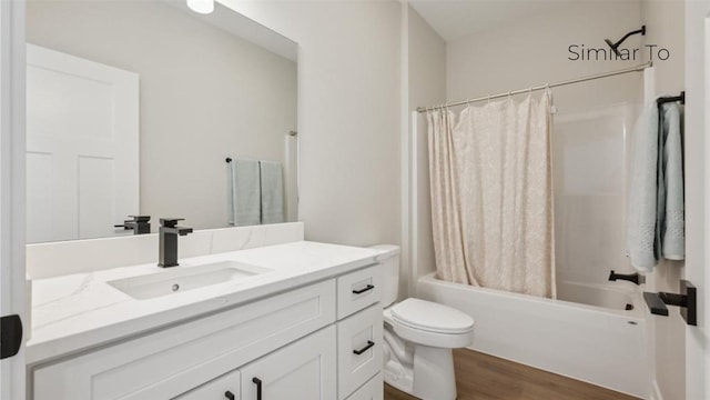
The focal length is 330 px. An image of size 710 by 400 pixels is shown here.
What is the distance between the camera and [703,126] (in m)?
0.62

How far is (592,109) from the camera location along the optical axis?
8.39ft

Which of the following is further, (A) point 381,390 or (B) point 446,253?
(B) point 446,253

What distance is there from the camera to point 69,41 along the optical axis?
3.18ft

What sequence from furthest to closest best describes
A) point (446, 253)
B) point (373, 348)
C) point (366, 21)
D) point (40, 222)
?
1. point (446, 253)
2. point (366, 21)
3. point (373, 348)
4. point (40, 222)

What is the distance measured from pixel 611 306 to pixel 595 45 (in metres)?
1.99

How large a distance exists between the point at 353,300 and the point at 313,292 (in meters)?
0.22

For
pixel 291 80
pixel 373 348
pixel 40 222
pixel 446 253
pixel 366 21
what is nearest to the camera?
pixel 40 222

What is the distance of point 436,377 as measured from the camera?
173 centimetres

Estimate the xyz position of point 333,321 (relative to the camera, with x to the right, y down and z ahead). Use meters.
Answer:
(-0.07, 0.40, 1.07)

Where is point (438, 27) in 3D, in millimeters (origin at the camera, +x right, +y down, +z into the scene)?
(748, -1540, 2922)

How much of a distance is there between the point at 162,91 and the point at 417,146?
1817 millimetres

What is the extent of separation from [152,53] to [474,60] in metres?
2.78

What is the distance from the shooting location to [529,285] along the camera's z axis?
225 centimetres

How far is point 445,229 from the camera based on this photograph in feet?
8.48

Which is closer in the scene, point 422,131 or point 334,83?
point 334,83

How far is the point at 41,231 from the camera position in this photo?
919 mm

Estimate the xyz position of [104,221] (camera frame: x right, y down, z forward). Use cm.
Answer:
(-80, 7, 104)

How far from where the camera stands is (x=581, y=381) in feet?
6.26

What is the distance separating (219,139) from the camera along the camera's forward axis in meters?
1.36

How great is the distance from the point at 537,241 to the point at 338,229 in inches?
53.7

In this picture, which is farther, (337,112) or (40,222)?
(337,112)

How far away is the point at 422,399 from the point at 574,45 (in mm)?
2820
